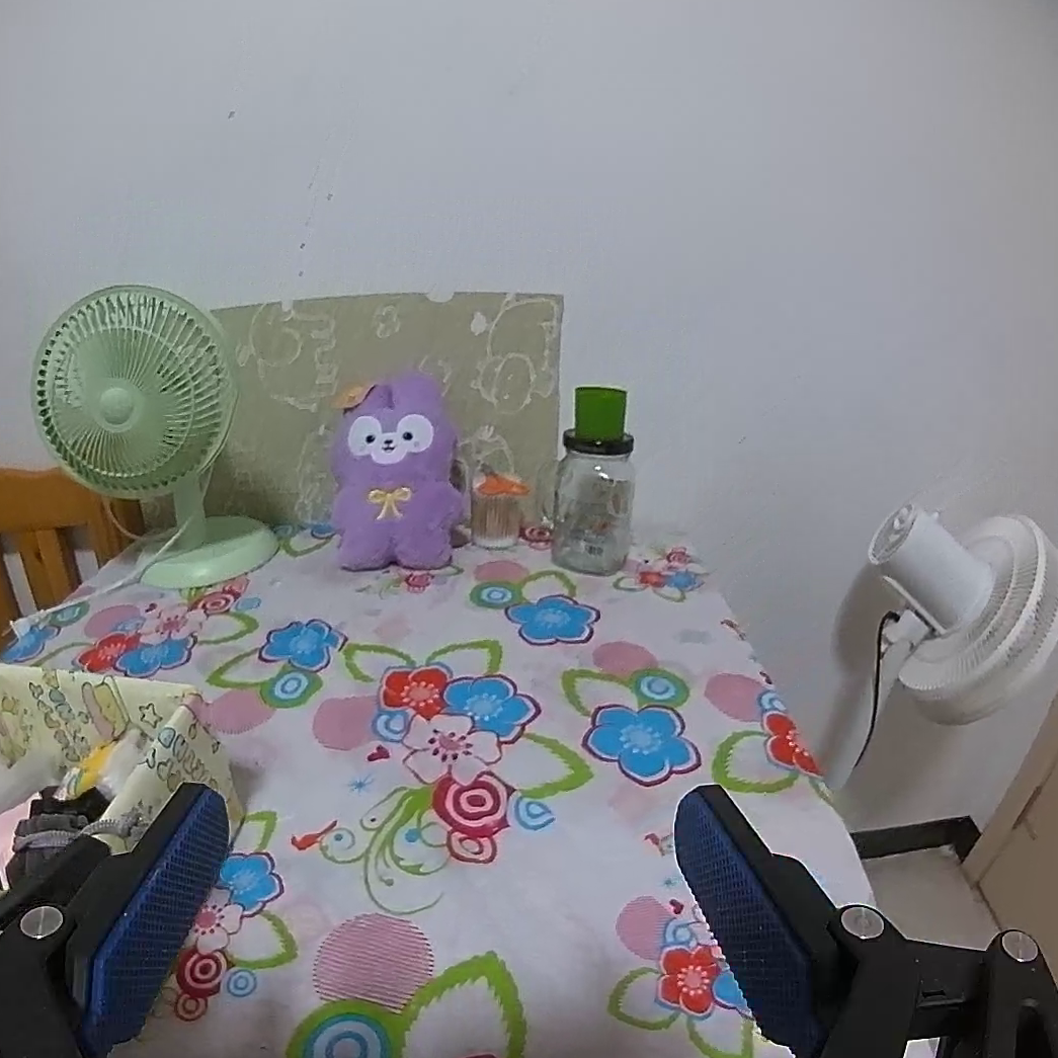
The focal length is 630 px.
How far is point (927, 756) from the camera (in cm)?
91.8
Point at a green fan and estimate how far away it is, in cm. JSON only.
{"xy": [131, 375], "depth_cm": 48.3}
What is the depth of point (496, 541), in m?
0.70
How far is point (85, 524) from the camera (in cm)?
79.1
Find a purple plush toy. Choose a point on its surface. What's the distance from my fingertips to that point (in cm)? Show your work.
Where the fingertips would meet: at (454, 795), depth ≈ 12.9 cm
Purple plush toy: at (395, 511), depth ≈ 62.8 cm
Forward = object depth - fingertip depth = 62.8 - 12.9 = 49.9 cm
Right of the fingertips ≈ -5.6 cm
Down from the fingertips ≈ -15.0 cm
Total distance = √(forward² + right² + down²) = √(49.9² + (-5.6)² + (-15.0)²) = 52.4 cm
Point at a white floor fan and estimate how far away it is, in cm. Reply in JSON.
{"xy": [980, 621], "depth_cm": 53.5}
